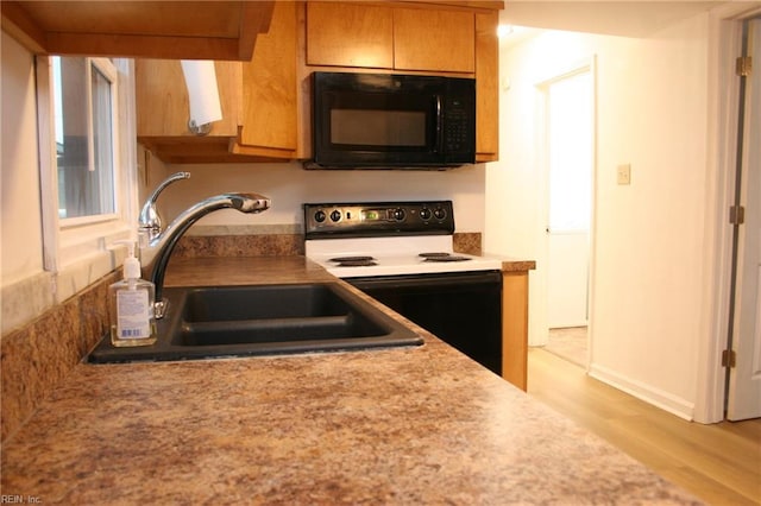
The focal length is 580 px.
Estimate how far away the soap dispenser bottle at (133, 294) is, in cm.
83.9
